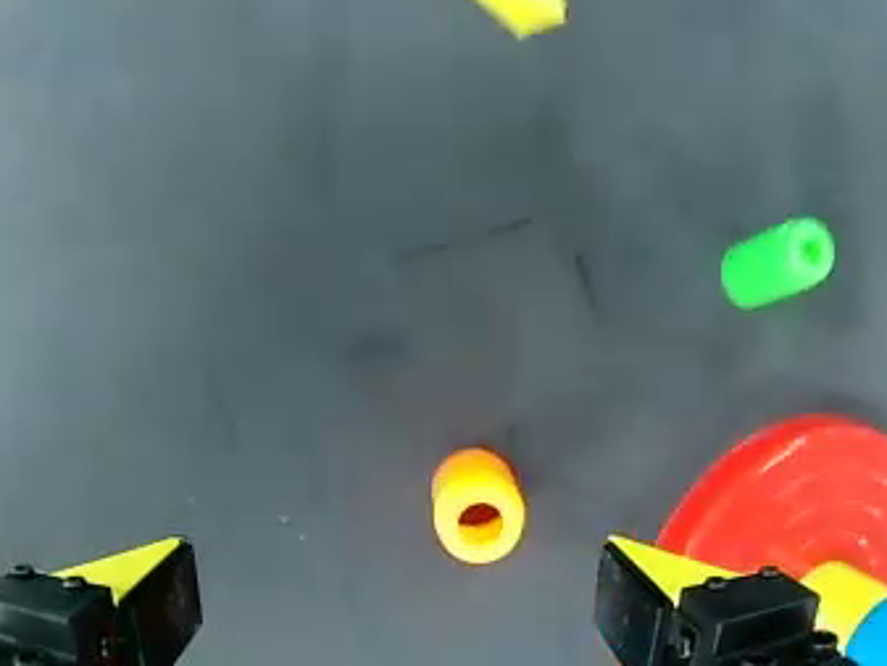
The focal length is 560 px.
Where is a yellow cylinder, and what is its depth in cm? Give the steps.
Location: (475, 488)
Endpoints: (435, 511), (522, 500)
Span in the image = sqrt((522 - 435)^2 + (511 - 500)^2) = 88 px
Actual span: about 2.6 cm
Depth = focal length * actual span / span in the image = 560 * 2.6 / 88 = 16.5 cm
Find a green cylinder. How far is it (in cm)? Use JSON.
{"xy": [783, 259], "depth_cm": 16.6}
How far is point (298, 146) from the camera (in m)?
0.225
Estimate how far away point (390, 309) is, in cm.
21.8
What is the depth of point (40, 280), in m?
0.236
